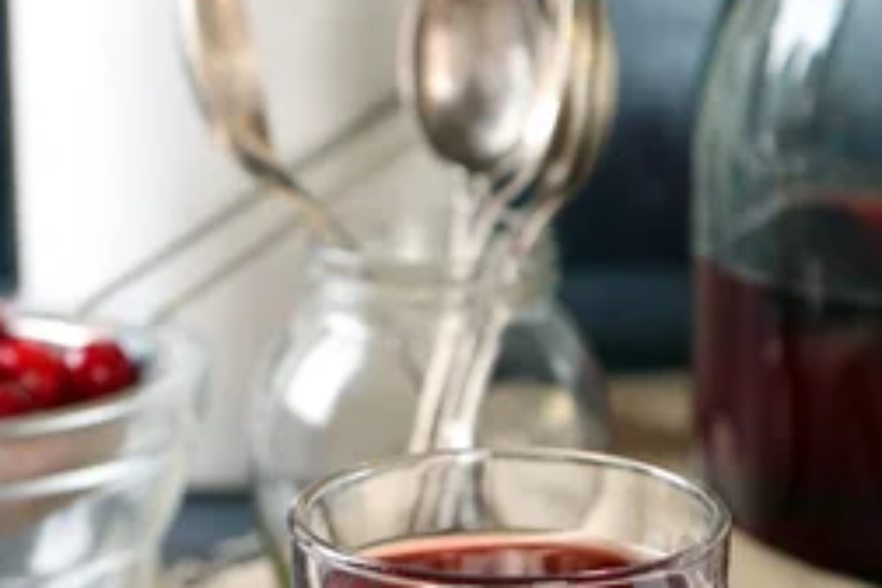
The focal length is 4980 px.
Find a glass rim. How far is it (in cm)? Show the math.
Location: (526, 582)
Edge pixels: (288, 519), (729, 523)
Apparent size = √((729 − 288)² + (523 − 519)²) = 441 px
True size ≈ 7.8 cm
Depth = focal length × true size ÷ apparent size = 4980 × 7.8 ÷ 441 = 88.1 cm
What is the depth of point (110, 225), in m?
1.20
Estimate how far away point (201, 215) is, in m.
1.19
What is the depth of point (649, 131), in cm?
134.3
